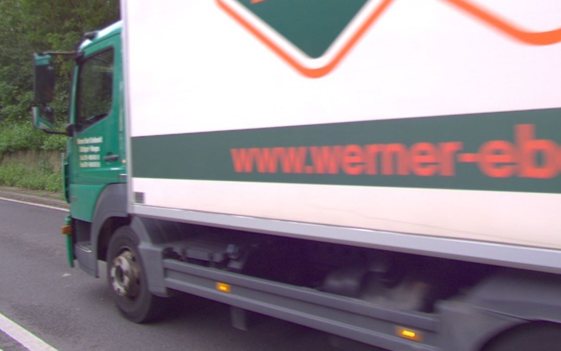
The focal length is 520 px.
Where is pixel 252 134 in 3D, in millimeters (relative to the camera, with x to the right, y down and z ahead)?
(-145, -218, 2893)

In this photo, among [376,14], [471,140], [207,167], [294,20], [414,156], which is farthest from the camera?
[207,167]

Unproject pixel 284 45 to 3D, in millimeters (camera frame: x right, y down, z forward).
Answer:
(24, -645, 2648)

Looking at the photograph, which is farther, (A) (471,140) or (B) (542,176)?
(A) (471,140)

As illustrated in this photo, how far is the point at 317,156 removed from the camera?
249cm

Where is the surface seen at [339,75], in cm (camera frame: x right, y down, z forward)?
(28, -46, 246)

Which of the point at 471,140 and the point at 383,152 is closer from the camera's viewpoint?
the point at 471,140

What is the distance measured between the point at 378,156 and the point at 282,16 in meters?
0.94

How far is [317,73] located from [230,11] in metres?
0.87

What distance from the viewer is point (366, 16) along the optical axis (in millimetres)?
2317

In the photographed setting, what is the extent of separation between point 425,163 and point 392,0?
693 millimetres

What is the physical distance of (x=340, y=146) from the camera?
2.42 meters

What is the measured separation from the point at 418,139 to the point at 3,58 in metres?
30.1

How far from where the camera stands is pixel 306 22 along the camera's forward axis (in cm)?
249

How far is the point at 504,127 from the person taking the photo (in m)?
1.86

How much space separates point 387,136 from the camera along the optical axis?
2.21 meters

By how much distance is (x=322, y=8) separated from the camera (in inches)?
95.6

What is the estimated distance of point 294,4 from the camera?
8.41ft

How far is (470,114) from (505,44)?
29 centimetres

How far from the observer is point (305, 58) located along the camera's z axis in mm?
2515

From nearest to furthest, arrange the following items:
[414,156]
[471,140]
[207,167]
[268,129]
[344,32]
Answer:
[471,140]
[414,156]
[344,32]
[268,129]
[207,167]

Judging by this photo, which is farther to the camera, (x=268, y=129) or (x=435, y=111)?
(x=268, y=129)

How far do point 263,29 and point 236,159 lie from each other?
737mm
